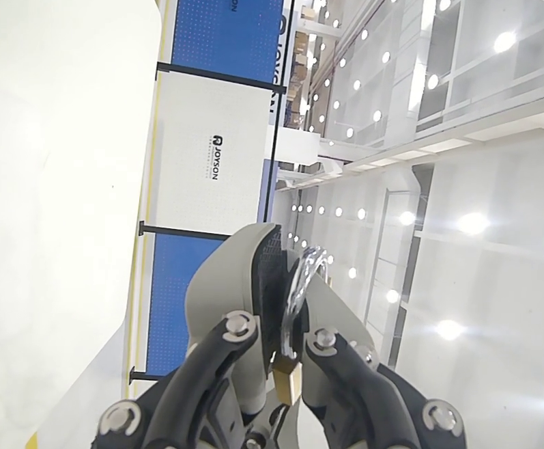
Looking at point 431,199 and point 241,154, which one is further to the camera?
point 431,199

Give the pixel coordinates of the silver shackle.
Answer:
(308, 270)

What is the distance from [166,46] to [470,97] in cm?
559.2

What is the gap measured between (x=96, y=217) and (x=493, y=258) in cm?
692.4

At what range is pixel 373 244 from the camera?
875.5 cm

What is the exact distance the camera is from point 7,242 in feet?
0.903

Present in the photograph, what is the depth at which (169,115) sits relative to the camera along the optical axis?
323.1 centimetres

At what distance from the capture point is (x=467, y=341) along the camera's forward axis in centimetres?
612.4

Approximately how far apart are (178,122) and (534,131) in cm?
564.0

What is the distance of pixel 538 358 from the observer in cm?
487.1

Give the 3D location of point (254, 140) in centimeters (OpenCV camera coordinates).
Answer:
(-16.1, -80.7, 326.0)

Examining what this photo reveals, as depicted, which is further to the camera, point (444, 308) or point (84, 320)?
point (444, 308)

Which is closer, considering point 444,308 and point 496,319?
point 496,319

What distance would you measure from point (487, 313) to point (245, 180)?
215.27 inches

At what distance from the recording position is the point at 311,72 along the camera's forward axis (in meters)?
10.250

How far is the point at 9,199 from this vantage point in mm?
270

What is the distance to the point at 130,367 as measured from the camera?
354.4 centimetres

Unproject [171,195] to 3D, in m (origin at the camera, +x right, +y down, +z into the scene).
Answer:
(-0.986, -0.278, 3.302)
